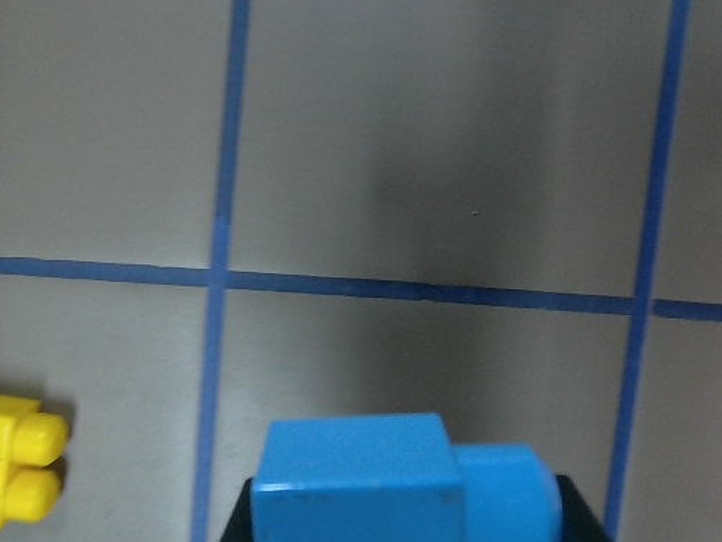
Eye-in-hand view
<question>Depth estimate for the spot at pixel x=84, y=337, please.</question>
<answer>14.8 inches</answer>
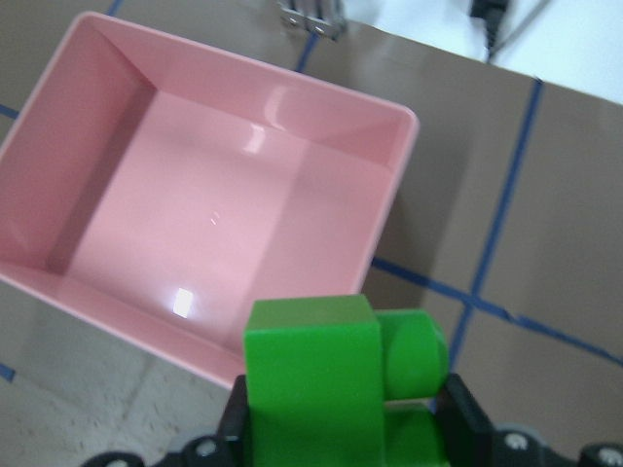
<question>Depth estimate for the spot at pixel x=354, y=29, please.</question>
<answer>19.8 inches</answer>
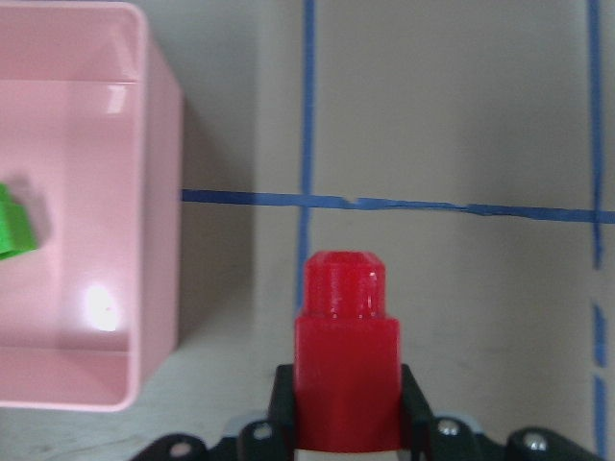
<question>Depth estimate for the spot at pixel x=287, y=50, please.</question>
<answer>14.5 inches</answer>
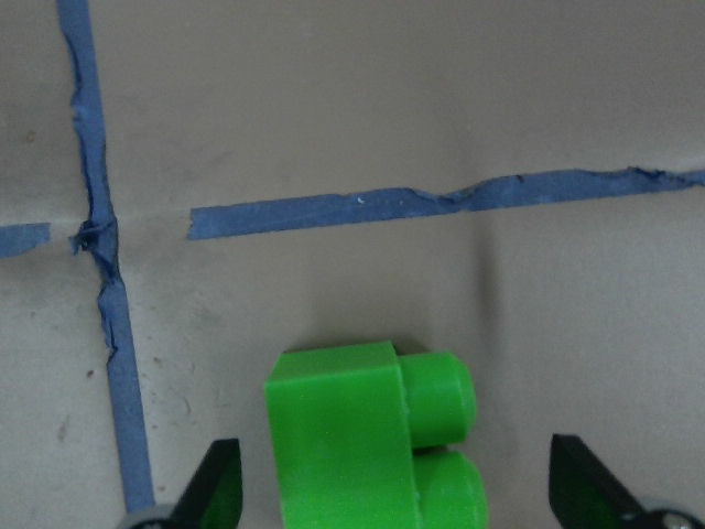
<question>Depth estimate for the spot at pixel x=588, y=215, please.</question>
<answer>6.5 inches</answer>
